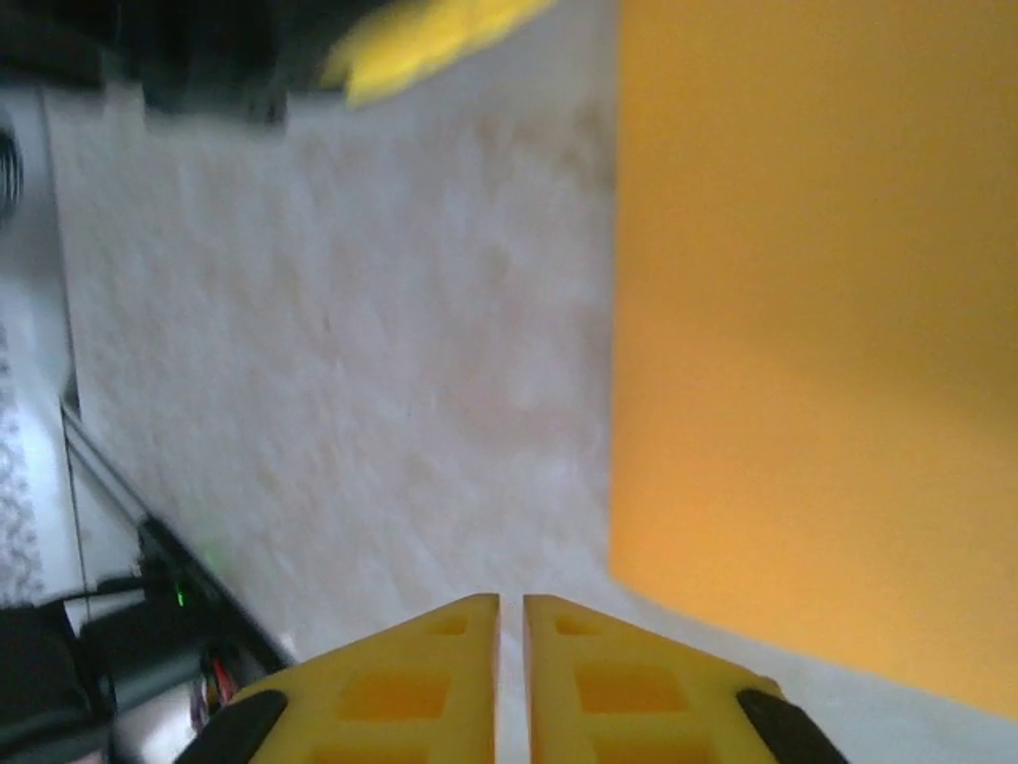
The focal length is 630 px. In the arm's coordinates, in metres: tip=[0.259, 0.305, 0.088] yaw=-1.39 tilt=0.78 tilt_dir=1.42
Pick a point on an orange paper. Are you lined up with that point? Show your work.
Orange paper: pixel (815, 494)
Where the gripper would land if lowered vertically: (739, 481)
Gap right in the image ≈ 0.018 m
Gap up in the image ≈ 0.002 m
Image right, in the arm's axes = (cos(yaw), sin(yaw)) = (cos(-1.39), sin(-1.39)) = (0.180, -0.984)
Image up, in the arm's axes = (-sin(yaw), cos(yaw)) = (0.984, 0.180)
Move = gap right × image right + gap up × image up = 0.018 × (0.180, -0.984) + 0.002 × (0.984, 0.180) = (0.005, -0.017) m
New position = tip + move = (0.259, 0.305) + (0.005, -0.017) = (0.264, 0.288) m
Distance to move = √(0.005² + (-0.017)²) = 0.018 m
Lined up (within 0.02 m)? 0.018 < 0.02, so yes
